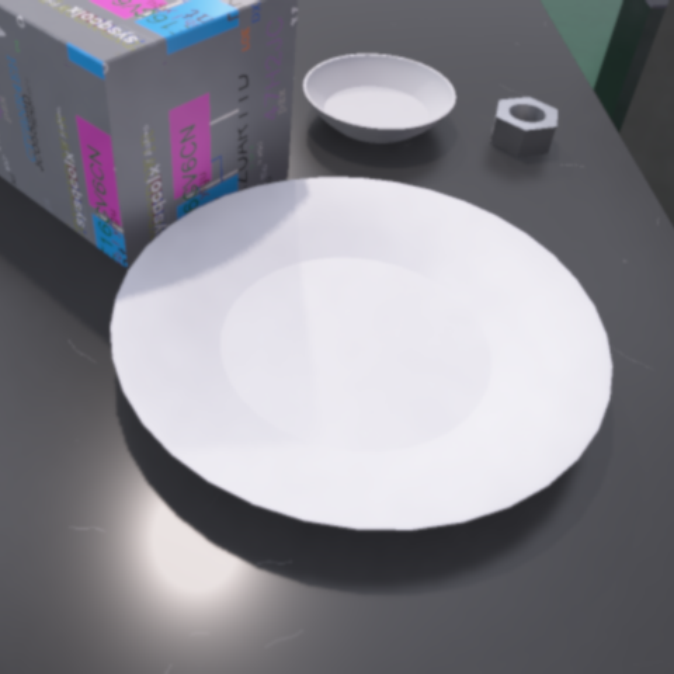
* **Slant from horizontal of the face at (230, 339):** 0°
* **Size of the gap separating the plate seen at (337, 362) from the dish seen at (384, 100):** 5 cm
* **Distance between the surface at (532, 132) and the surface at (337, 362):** 20 cm
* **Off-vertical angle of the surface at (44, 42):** 0°
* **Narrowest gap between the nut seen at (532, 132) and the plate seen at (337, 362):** 8 cm
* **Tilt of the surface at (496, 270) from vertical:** 69°
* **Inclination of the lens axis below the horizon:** 44°
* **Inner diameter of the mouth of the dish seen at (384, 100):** 8 cm
